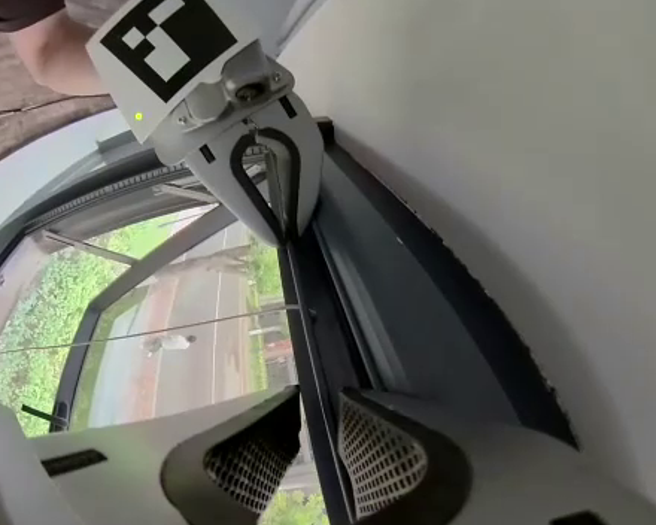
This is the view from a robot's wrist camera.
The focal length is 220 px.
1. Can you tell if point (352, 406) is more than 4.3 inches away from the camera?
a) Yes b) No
b
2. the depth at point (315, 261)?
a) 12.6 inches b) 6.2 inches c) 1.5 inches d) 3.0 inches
b
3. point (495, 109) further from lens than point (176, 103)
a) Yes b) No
b
